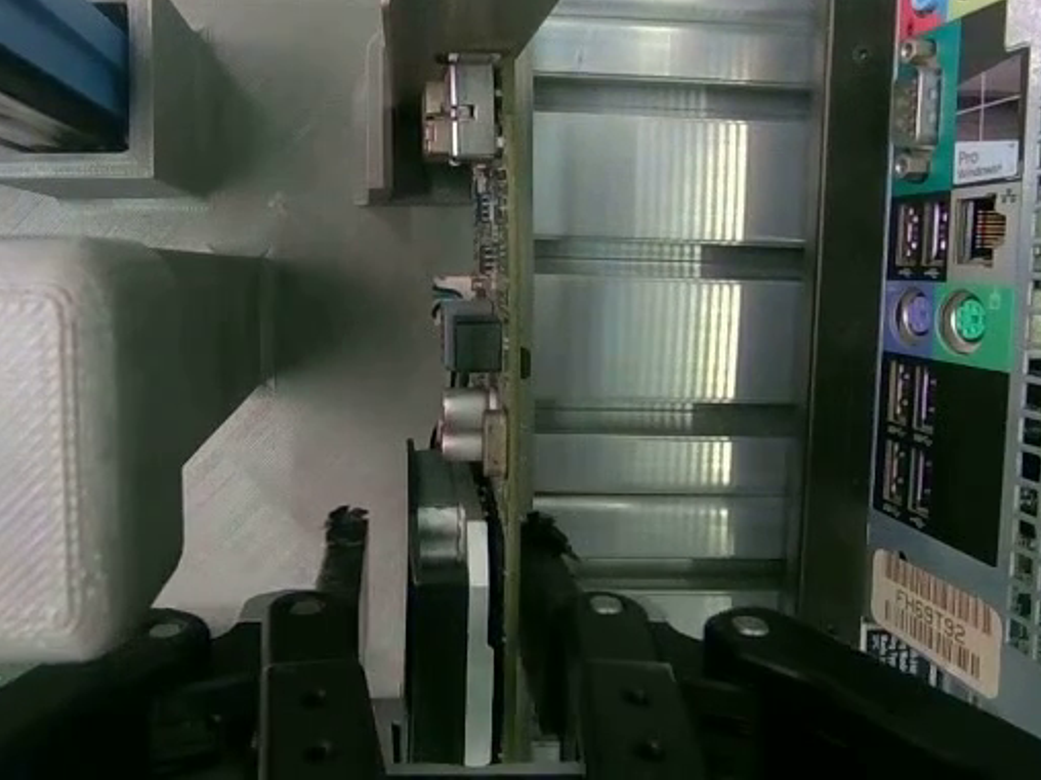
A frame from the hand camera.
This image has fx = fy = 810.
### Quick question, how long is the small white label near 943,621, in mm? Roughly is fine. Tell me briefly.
32 millimetres or so.

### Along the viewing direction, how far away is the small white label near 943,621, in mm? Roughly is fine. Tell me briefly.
Maybe 162 millimetres.

